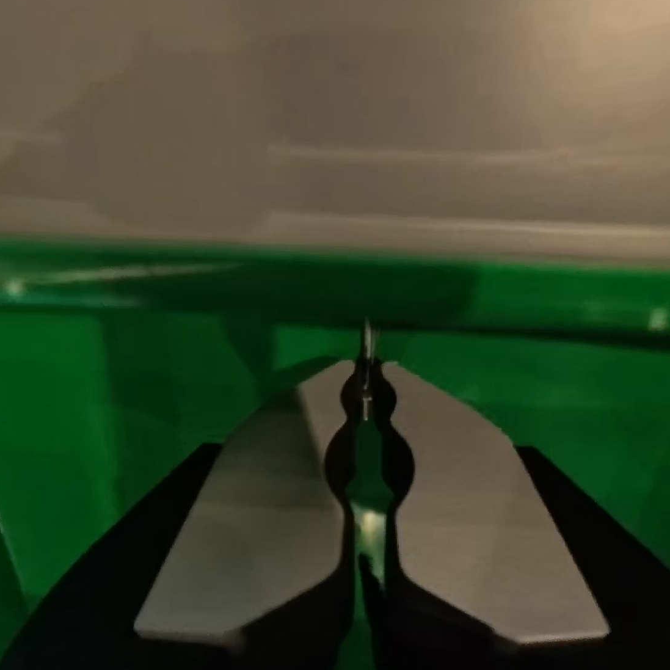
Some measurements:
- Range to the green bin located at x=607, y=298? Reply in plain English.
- I'd say 2.7 in.
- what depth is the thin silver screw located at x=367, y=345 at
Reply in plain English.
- Approximately 5.6 in.
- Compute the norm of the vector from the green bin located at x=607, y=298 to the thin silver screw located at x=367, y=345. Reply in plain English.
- Around 3.2 in, point to point.
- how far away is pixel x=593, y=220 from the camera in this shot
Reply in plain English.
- That's 5.1 in.
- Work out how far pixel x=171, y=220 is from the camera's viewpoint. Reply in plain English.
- It's 5.7 in away.
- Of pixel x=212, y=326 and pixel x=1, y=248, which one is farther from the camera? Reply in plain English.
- Farther: pixel x=212, y=326
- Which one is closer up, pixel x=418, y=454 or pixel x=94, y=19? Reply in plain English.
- That's pixel x=418, y=454.
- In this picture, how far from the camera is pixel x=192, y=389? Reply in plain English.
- Roughly 6.2 in from the viewpoint.
